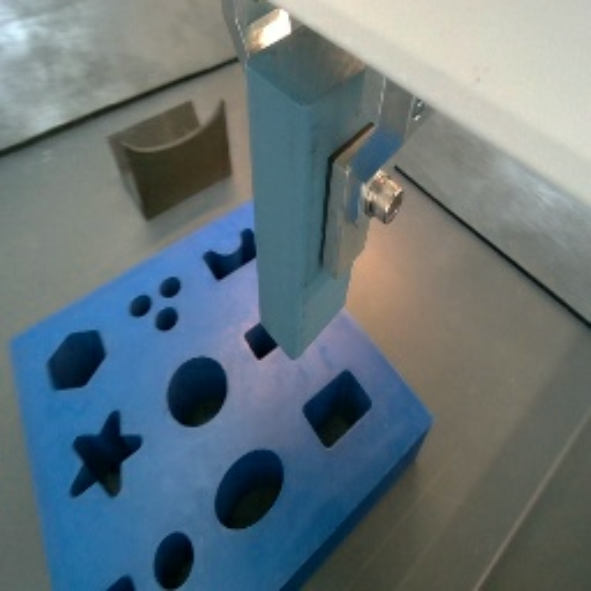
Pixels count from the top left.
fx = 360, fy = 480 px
Prompt: Could you check which is nearer to the camera, the spot at (566, 539) or the spot at (578, 395)? Reply in plain English.
Response: The closer one is the spot at (566, 539).

Prompt: Can you tell me whether the spot at (474, 268) or the spot at (24, 107) is closer to the camera? Reply in plain English.
Response: The spot at (474, 268) is in front.

Prompt: How far away does the spot at (162, 132) sit from the point where this was shot? Reply in plain English.
Response: It's roughly 48.5 centimetres from the lens.

Prompt: What's the depth of the spot at (375, 146) in this frame? Reply in plain English.
Response: About 11.0 centimetres from the camera.

Prompt: How far is the spot at (502, 266) from where the picture was taken? Reply in plain English.
Response: Somewhere near 38.4 centimetres.

Prompt: What is the distance between the spot at (578, 395) and the spot at (566, 539), measured point to point? Reply in plain English.
Response: Around 10.3 centimetres, point to point.

Prompt: how far is it the spot at (24, 107) to the spot at (502, 266)
Reply in plain English.
Response: My estimate is 64.2 centimetres.

